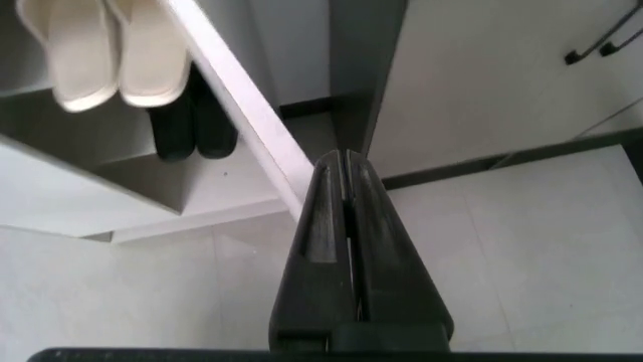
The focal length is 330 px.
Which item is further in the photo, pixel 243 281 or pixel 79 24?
pixel 243 281

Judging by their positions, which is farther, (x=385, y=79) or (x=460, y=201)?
(x=460, y=201)

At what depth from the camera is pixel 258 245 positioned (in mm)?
1026

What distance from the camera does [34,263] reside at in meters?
1.036

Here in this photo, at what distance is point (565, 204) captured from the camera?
1031mm

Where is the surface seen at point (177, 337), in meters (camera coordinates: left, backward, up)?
(0.423, -0.966, -0.468)

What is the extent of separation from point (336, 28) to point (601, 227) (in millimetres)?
1018

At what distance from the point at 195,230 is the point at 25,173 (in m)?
0.594

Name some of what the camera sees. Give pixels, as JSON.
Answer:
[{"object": "open door", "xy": [241, 101]}]

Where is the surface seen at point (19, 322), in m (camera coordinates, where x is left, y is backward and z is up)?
(0.912, -0.987, -0.432)

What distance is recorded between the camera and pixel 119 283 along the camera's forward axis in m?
1.012

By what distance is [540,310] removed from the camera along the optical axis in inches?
37.55

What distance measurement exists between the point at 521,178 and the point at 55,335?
152.9cm

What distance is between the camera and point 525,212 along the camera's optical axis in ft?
3.397

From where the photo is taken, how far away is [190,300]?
0.995 meters

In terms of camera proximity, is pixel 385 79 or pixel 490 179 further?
pixel 490 179

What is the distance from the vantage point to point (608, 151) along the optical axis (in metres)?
1.066

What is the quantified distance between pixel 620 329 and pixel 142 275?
4.701 ft
